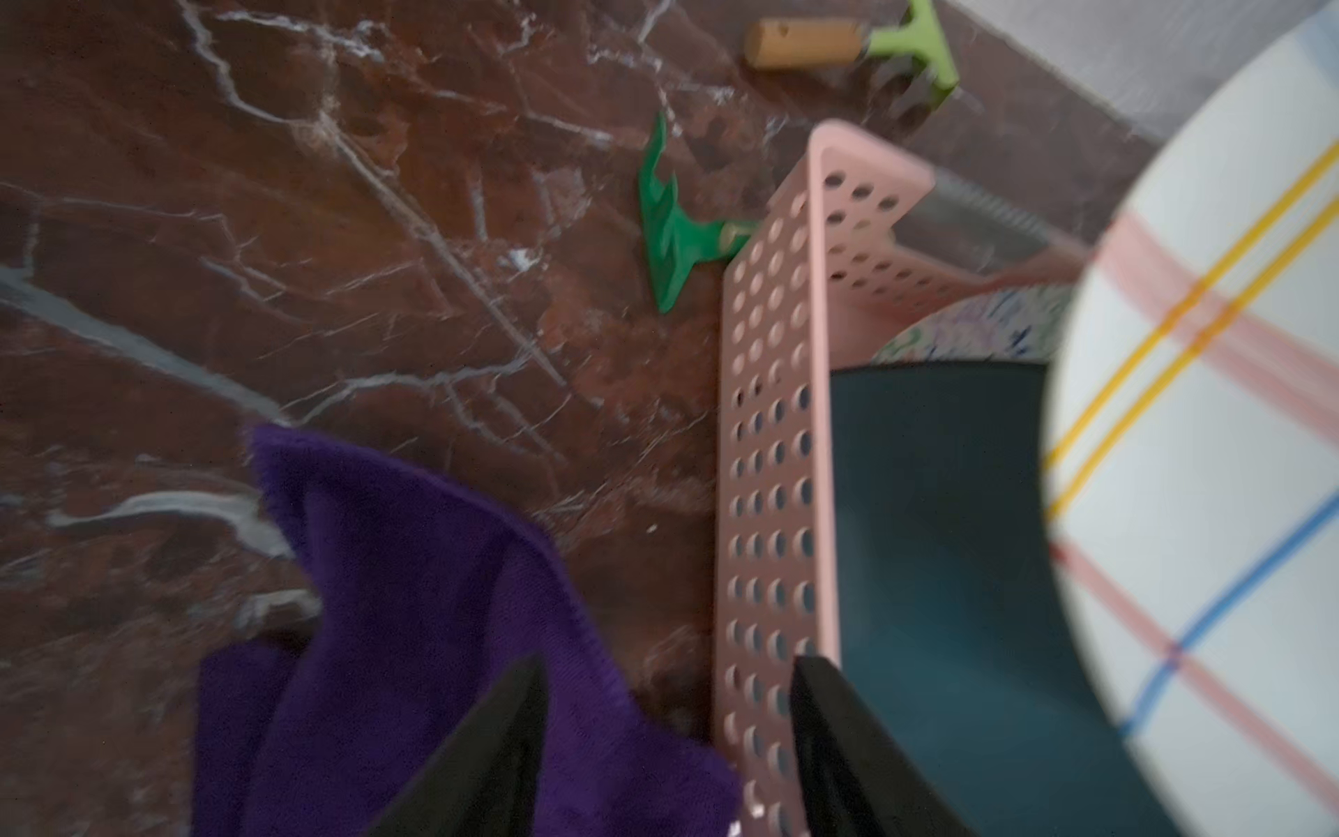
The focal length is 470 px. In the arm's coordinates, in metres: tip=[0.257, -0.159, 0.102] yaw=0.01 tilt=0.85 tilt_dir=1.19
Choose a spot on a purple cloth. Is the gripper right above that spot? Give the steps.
Purple cloth: pixel (439, 579)
Spot straight below the gripper: (575, 635)
Error right in the picture ≈ -0.046 m
Error up in the picture ≈ 0.017 m
Picture right, in the arm's axes = (cos(yaw), sin(yaw)) = (cos(0.01), sin(0.01)) = (1.000, 0.010)
Picture up, in the arm's axes = (-sin(yaw), cos(yaw)) = (-0.010, 1.000)
Move = error right * picture right + error up * picture up = -0.046 * (1.000, 0.010) + 0.017 * (-0.010, 1.000) = (-0.046, 0.017) m
Goal = tip + move = (0.257, -0.159) + (-0.046, 0.017) = (0.211, -0.142) m
Distance to move = sqrt((-0.046)^2 + 0.017^2) = 0.049 m
Lined up (within 0.02 m)? 0.049 >= 0.02, so no
